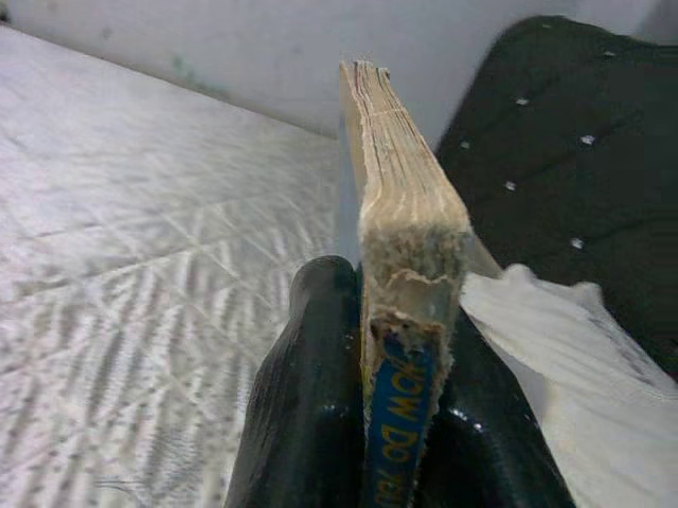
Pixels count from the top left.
### how about the spot at pixel <363, 204>, is it farther than 5.8 inches from the camera
(Y/N)
N

### Give me the direct distance from the spot at pixel <146, 235> to the spot at pixel <632, 380>. Tell me briefly.
Straight line: 28.0 inches.

### At what distance from the camera does the spot at pixel <389, 96> appear? Tell me briefly.
It's roughly 5.0 inches from the lens.

### The spot at pixel <589, 330> and the spot at pixel <363, 204>: distance? Tell me briefly.
That's roughly 26.7 inches.

### Along the viewing direction, how far away is the spot at pixel <652, 484>? Tell me briefly.
17.5 inches, roughly.

### i need the depth for the spot at pixel <103, 200>
Tell me briefly.
It's about 26.9 inches away.

### whats closer to the camera the spot at pixel <632, 380> or the spot at pixel <146, 235>
Tell me briefly.
It looks like the spot at pixel <632, 380> is nearer.

